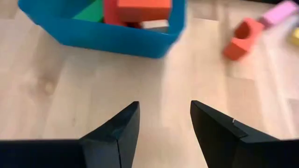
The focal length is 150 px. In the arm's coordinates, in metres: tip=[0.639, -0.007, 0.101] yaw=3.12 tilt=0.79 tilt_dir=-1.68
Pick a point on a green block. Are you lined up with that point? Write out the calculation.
Green block: pixel (94, 11)
Spot straight below the gripper: (150, 126)
Error right in the picture ≈ -0.083 m
Error up in the picture ≈ 0.147 m
Picture right, in the arm's axes = (cos(yaw), sin(yaw)) = (cos(3.12), sin(3.12)) = (-1.000, 0.022)
Picture up, in the arm's axes = (-sin(yaw), cos(yaw)) = (-0.022, -1.000)
Move = error right · picture right + error up · picture up = -0.083 · (-1.000, 0.022) + 0.147 · (-0.022, -1.000) = (0.080, -0.149) m
New position = tip + move = (0.639, -0.007) + (0.080, -0.149) = (0.719, -0.156) m
Distance to move = √(0.080² + (-0.149)²) = 0.169 m
Lined up (within 0.02 m)? 0.169 ≥ 0.02, so no
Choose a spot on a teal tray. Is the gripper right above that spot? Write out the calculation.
Teal tray: pixel (117, 39)
Spot straight below the gripper: (150, 126)
Error right in the picture ≈ -0.046 m
Error up in the picture ≈ 0.097 m
Picture right, in the arm's axes = (cos(yaw), sin(yaw)) = (cos(3.12), sin(3.12)) = (-1.000, 0.022)
Picture up, in the arm's axes = (-sin(yaw), cos(yaw)) = (-0.022, -1.000)
Move = error right · picture right + error up · picture up = -0.046 · (-1.000, 0.022) + 0.097 · (-0.022, -1.000) = (0.044, -0.098) m
New position = tip + move = (0.639, -0.007) + (0.044, -0.098) = (0.683, -0.105) m
Distance to move = √(0.044² + (-0.098)²) = 0.107 m
Lined up (within 0.02 m)? 0.107 ≥ 0.02, so no
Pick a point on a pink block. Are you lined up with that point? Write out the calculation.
Pink block: pixel (280, 11)
Spot straight below the gripper: (150, 126)
Error right in the picture ≈ 0.226 m
Error up in the picture ≈ 0.194 m
Picture right, in the arm's axes = (cos(yaw), sin(yaw)) = (cos(3.12), sin(3.12)) = (-1.000, 0.022)
Picture up, in the arm's axes = (-sin(yaw), cos(yaw)) = (-0.022, -1.000)
Move = error right · picture right + error up · picture up = 0.226 · (-1.000, 0.022) + 0.194 · (-0.022, -1.000) = (-0.230, -0.189) m
New position = tip + move = (0.639, -0.007) + (-0.230, -0.189) = (0.409, -0.196) m
Distance to move = √((-0.230)² + (-0.189)²) = 0.298 m
Lined up (within 0.02 m)? 0.298 ≥ 0.02, so no
